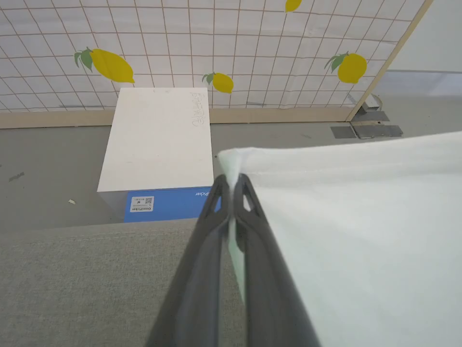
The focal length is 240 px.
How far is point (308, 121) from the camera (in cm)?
76.2
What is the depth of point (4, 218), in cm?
55.3
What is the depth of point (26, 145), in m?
0.663
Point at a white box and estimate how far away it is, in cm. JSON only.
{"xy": [156, 176], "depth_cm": 47.2}
